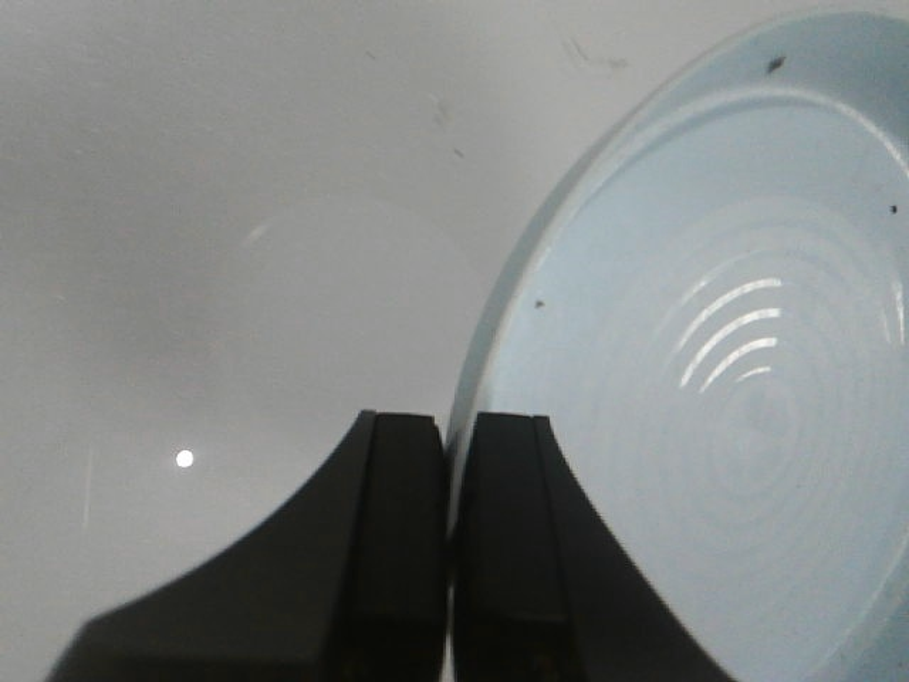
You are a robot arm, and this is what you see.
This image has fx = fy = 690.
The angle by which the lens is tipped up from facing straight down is 27 deg.
